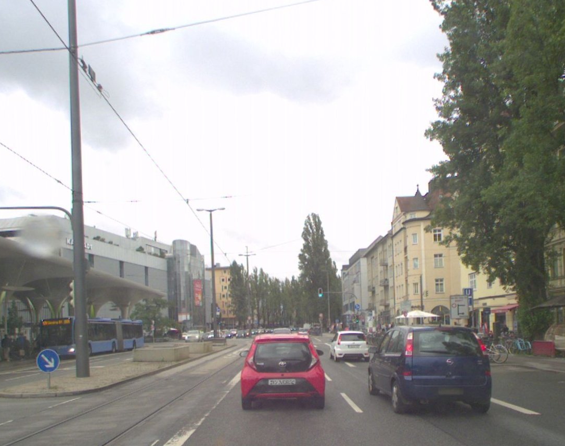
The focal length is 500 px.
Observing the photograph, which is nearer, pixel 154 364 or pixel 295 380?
pixel 295 380

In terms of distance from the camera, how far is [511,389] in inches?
470

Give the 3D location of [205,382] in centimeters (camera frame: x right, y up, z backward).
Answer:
(-231, -468, -1435)

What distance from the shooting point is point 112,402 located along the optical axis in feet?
34.2

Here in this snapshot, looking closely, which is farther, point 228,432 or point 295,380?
point 295,380

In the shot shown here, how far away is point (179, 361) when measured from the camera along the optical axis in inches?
932

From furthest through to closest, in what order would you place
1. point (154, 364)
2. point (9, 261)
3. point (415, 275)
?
1. point (415, 275)
2. point (9, 261)
3. point (154, 364)

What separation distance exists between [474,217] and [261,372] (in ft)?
65.3

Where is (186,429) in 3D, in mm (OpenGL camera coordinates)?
(-1473, -3093, -7205)

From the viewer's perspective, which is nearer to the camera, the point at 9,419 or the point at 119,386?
the point at 9,419

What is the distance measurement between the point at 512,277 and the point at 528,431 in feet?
70.6

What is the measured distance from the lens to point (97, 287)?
46948mm

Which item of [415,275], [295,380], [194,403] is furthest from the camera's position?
[415,275]

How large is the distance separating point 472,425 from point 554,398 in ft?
12.7

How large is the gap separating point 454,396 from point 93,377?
11.7 m

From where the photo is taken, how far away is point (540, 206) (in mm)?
18140

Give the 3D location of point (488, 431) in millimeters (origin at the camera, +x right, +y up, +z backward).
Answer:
(2999, -2987, -6938)

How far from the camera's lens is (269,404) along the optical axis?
9716 mm

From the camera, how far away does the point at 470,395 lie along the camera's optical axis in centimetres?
794

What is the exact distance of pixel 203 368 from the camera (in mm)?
19771

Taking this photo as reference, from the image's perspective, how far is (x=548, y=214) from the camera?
17.9 meters

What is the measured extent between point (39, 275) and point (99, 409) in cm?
3037

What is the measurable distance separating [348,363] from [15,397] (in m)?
13.8
